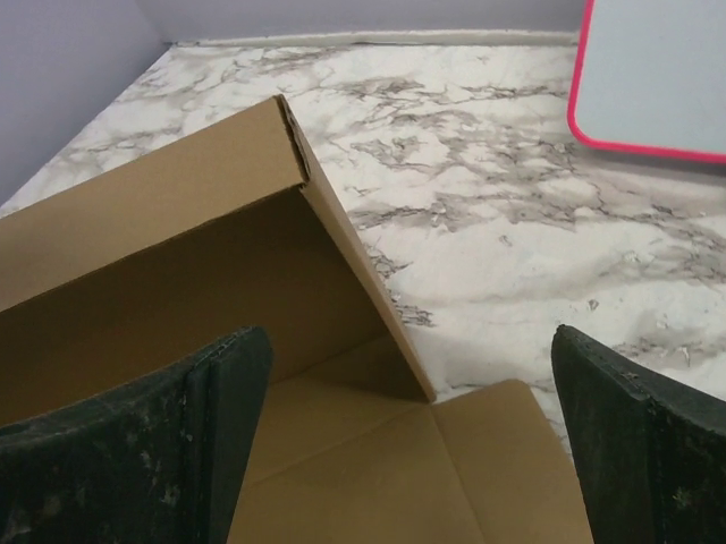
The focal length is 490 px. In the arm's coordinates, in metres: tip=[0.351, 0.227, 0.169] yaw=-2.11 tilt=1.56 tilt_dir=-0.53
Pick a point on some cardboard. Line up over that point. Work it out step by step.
Cardboard: at (197, 246)
Spot straight below the gripper: (482, 483)
Offset right in the picture ≈ -0.101 m
Offset up in the picture ≈ 0.068 m
Picture right, in the arm's axes = (cos(yaw), sin(yaw)) = (cos(-2.11), sin(-2.11)) = (-0.513, -0.858)
Picture up, in the arm's axes = (-sin(yaw), cos(yaw)) = (0.858, -0.513)
Move = offset right * picture right + offset up * picture up = -0.101 * (-0.513, -0.858) + 0.068 * (0.858, -0.513) = (0.110, 0.052) m
Target = tip + move = (0.351, 0.227) + (0.110, 0.052) = (0.461, 0.279) m
Distance to move = sqrt(0.110^2 + 0.052^2) = 0.122 m
Lined up before the move (within 0.02 m)? 0.122 >= 0.02, so no
